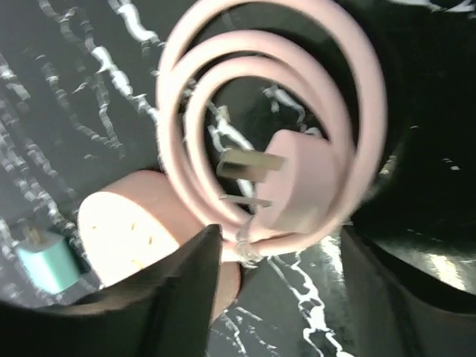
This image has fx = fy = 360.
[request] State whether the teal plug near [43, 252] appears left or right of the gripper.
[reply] left
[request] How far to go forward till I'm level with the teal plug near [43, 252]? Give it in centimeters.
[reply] 6.5 cm
